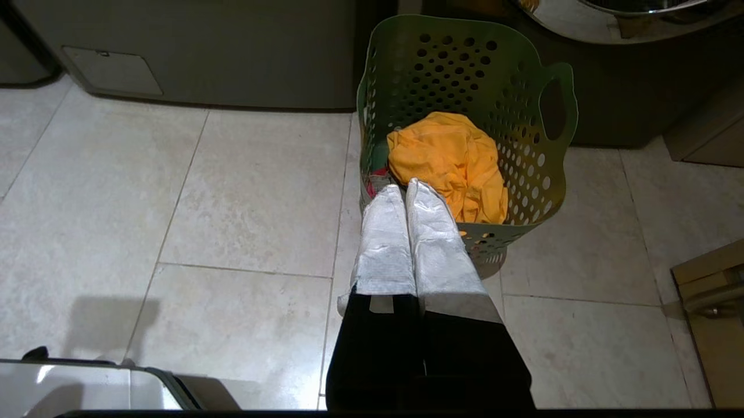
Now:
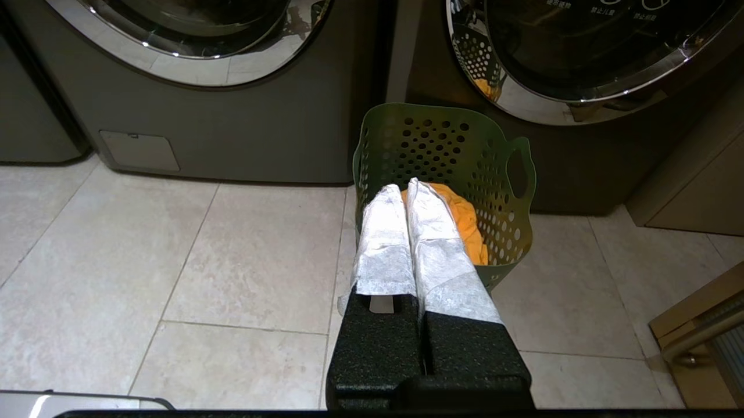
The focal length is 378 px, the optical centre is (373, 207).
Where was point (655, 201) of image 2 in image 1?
[701, 134]
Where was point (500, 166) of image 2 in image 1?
[531, 98]
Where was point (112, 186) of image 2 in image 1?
[91, 112]
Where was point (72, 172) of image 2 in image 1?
[44, 96]
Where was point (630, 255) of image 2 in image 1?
[661, 194]
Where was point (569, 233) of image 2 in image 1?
[597, 168]
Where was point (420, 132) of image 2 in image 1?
[438, 51]
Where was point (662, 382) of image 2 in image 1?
[677, 330]
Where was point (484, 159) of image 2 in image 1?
[512, 87]
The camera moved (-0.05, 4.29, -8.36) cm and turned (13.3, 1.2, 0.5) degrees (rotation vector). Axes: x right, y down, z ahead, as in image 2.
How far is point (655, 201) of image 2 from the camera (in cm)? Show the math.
In image 1: (701, 134)
Lens distortion: small
Corrected for the turn = (701, 134) rotated by (-13.3, -1.2, -0.5) degrees = (681, 220)
Parallax in x = 681 - 655 = 26 px
Pixels from centre = 681 - 373 = 308 px
Depth = (focal length * move right - pixels from centre * move ahead) / parallax = (378 * (-0.05) - 308 * (-8.36)) / 26 = (-18.9 - (-2574.88)) / 26 = 2555.98 / 26 = 98.3 cm
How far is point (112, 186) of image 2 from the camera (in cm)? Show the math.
In image 1: (91, 112)
Lens distortion: small
Corrected for the turn = (91, 112) rotated by (-13.3, -1.2, -0.5) degrees = (87, 203)
Parallax in x = 87 - 112 = -25 px
Pixels from centre = 87 - 373 = -286 px
Depth = (focal length * move right - pixels from centre * move ahead) / parallax = (378 * (-0.05) - (-286) * (-8.36)) / (-25) = (-18.9 - 2390.96) / (-25) = -2409.86 / (-25) = 96.4 cm
